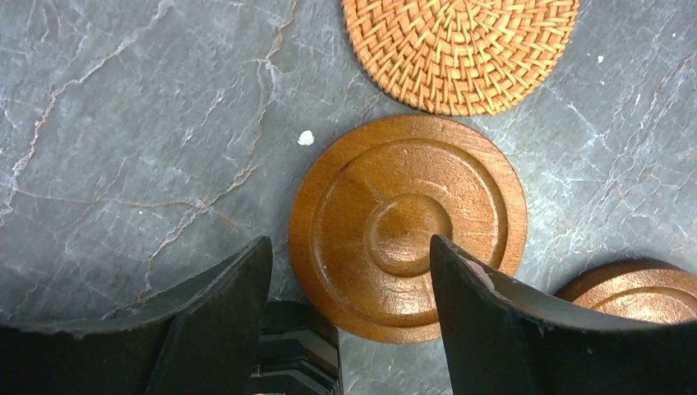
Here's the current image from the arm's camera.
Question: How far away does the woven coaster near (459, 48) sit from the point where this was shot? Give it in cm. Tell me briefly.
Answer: Maybe 15 centimeters.

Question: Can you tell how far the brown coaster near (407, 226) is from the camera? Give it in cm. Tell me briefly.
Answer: About 17 centimeters.

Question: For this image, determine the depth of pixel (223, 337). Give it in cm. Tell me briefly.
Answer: The depth is 9 centimeters.

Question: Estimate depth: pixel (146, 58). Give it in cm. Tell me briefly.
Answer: Maybe 15 centimeters.

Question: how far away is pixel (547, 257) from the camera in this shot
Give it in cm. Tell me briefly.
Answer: It's about 18 centimeters away.

